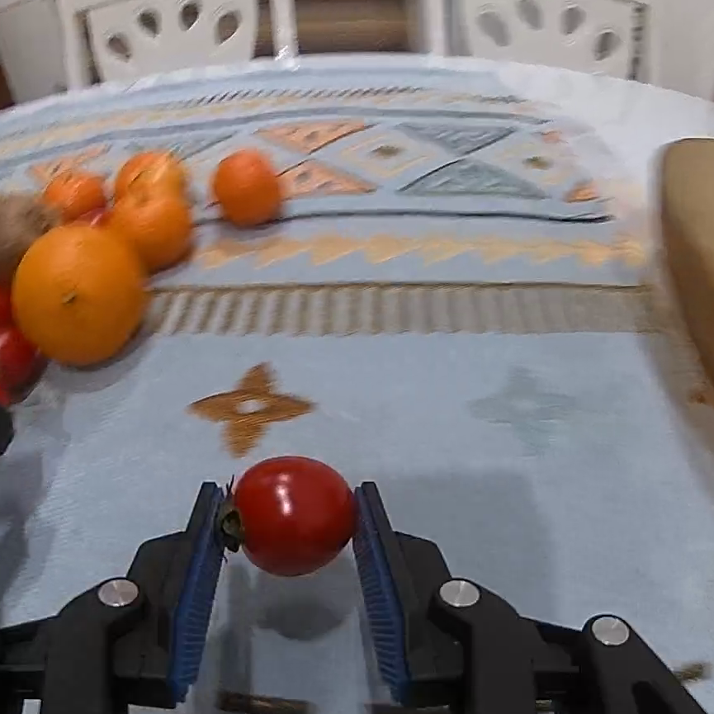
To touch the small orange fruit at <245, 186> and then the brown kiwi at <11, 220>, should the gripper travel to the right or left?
Left
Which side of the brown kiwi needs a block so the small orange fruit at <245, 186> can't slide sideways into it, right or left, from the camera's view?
Right
